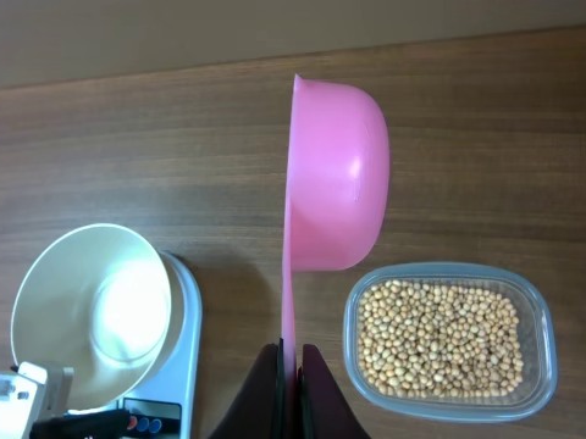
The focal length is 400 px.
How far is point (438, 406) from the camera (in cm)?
30.8
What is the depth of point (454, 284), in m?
0.346
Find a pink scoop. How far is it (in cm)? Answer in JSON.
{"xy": [340, 151], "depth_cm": 9.9}
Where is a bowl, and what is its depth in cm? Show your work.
Location: (497, 409)
Edge pixels: (343, 342), (553, 342)
Size in pixels = 553 - 343 = 210 px
True size ~ 15.9 cm
Distance = focal length * true size / size in pixels = 400 * 15.9 / 210 = 30.3 cm
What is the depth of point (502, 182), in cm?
41.4
